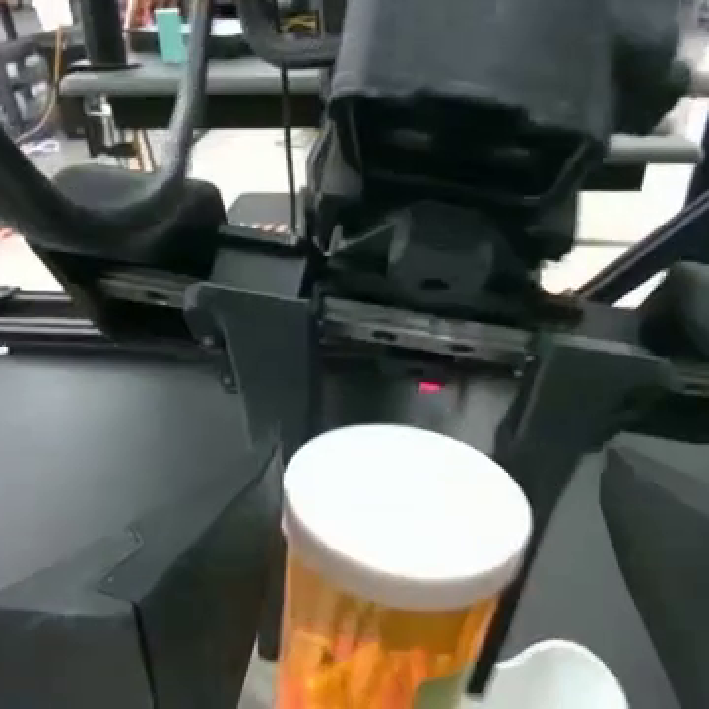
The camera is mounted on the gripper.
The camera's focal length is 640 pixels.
Prompt: How far away is the white cap @ x=406, y=505 from the hand's fingertips?
Response: That's about 0.4in.

